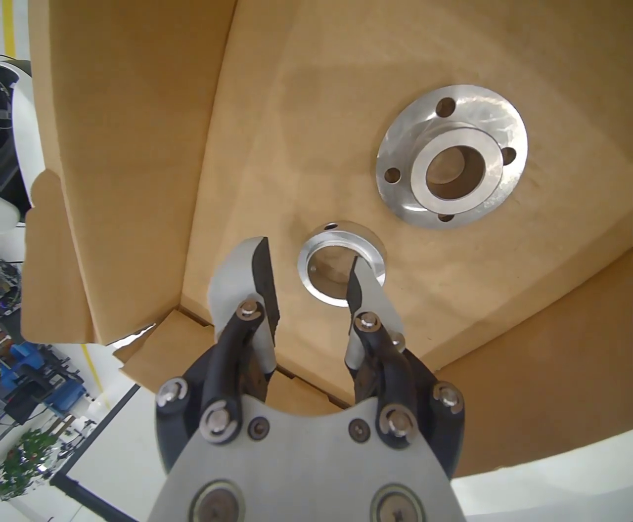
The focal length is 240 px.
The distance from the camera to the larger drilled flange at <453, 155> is 9.5 cm.
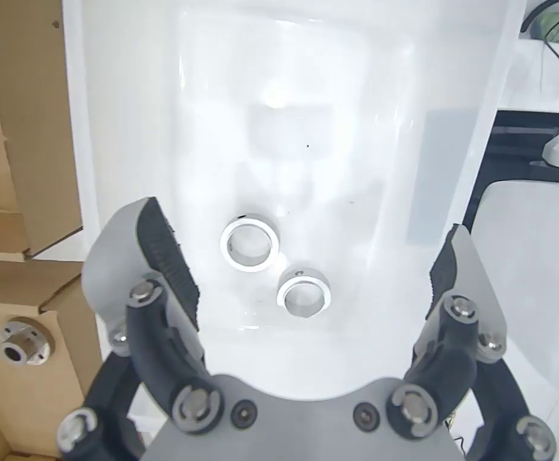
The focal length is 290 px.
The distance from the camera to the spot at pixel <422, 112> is 20.8 cm.
